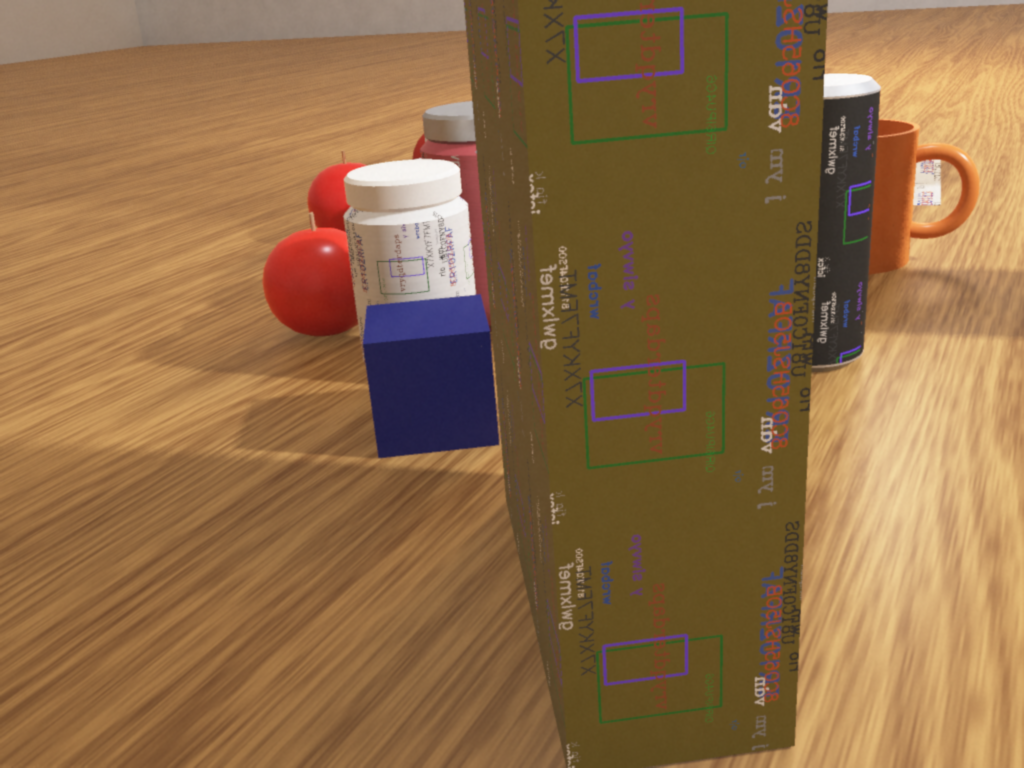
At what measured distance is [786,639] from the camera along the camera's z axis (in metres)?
0.247

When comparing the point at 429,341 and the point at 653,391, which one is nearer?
the point at 653,391

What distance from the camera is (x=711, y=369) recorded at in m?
0.217

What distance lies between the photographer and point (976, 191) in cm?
60.9

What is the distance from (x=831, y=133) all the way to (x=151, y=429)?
34.1 centimetres

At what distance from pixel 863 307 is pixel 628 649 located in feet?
0.968

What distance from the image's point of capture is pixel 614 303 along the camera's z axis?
8.22 inches

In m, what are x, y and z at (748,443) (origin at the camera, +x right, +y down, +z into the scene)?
(0.053, 0.013, 0.225)

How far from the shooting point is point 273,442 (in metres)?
0.458

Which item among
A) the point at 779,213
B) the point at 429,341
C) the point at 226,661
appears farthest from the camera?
the point at 429,341

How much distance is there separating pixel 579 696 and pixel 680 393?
8.2cm

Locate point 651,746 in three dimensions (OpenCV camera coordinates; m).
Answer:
(0.035, 0.092, 0.254)

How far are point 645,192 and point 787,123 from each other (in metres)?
0.031

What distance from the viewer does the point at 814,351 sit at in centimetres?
47.9

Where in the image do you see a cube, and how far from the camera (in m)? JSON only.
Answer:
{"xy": [430, 376], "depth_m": 0.423}

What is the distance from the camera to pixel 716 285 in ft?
0.689

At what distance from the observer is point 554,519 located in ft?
0.743

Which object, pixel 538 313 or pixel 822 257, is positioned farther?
pixel 822 257
